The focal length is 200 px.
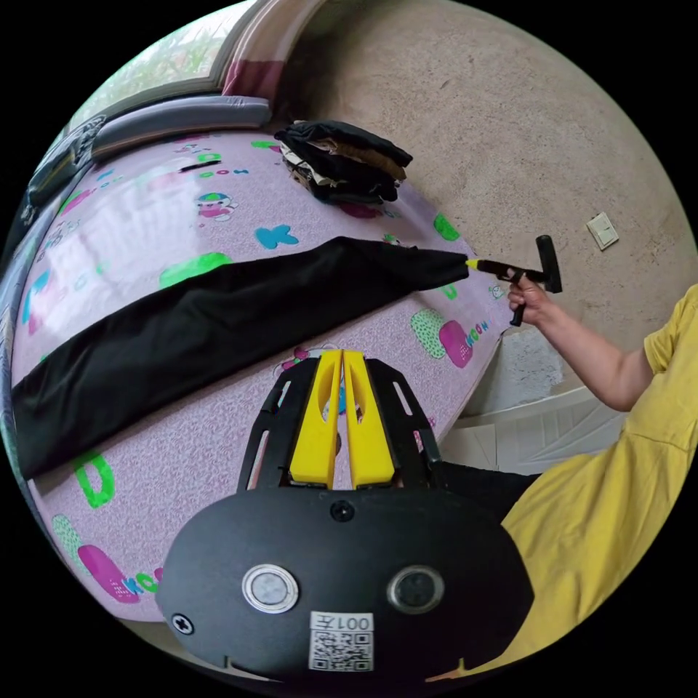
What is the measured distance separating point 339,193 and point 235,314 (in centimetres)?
53.8

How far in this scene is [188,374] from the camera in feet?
0.760

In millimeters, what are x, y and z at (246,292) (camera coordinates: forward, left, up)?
(309, 177, 101)

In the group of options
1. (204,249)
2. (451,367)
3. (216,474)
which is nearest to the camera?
(216,474)

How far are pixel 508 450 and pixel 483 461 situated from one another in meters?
0.280

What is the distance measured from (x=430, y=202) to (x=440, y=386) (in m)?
0.773

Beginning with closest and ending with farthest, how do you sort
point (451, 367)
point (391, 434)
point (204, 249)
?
point (391, 434), point (204, 249), point (451, 367)

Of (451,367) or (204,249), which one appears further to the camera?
(451,367)

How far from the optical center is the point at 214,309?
27.5cm

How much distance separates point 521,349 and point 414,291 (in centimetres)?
57.2

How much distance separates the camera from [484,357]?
581mm

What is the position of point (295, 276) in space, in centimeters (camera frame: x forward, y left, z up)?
(36.9, 10.9, 14.6)

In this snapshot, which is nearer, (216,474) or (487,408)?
(216,474)

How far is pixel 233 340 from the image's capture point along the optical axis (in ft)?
0.908

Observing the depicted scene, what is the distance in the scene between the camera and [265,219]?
419mm

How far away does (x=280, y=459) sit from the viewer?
2.49 inches

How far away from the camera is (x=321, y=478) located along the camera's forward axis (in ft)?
0.198

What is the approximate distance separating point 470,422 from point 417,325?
2.852 feet

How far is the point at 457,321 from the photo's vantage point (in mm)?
583

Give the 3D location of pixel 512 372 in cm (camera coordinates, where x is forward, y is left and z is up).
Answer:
(74.3, -70.6, -8.6)

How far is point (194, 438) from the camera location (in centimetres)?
21.4

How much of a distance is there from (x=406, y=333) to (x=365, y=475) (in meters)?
0.421

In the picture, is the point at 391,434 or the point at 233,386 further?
the point at 233,386
